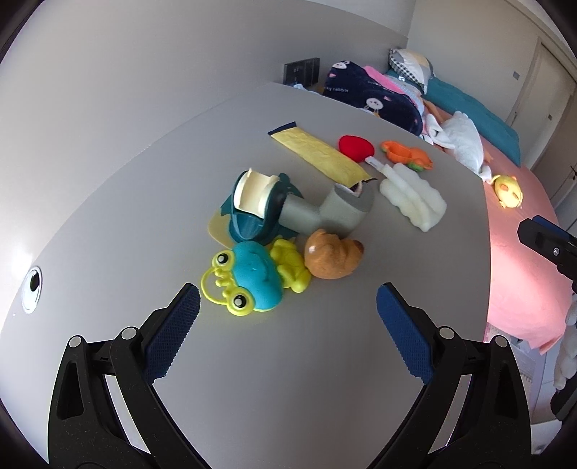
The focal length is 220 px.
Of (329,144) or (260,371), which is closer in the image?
(260,371)

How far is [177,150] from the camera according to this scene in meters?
0.261

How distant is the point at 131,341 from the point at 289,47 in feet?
1.874

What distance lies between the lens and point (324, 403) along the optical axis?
0.122 metres

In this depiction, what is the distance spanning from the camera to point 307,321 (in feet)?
0.517

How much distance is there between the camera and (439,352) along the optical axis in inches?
2.25

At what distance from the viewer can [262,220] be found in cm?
17.8

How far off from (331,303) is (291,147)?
19.1cm

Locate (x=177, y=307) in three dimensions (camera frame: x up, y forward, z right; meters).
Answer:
(-0.034, 0.083, -0.048)

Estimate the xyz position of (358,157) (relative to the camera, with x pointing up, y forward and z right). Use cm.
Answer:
(8.9, 25.5, 8.5)

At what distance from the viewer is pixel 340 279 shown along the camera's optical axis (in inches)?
7.06

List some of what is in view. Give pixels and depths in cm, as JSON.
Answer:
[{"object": "grey table", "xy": [325, 379], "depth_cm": 13.3}]

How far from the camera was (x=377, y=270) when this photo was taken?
18.6 cm

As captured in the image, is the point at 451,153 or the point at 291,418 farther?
the point at 451,153

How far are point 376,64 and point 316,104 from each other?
1.123m

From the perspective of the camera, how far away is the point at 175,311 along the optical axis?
0.264 feet

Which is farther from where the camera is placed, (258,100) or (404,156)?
(258,100)

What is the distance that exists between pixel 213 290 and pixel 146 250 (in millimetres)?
92
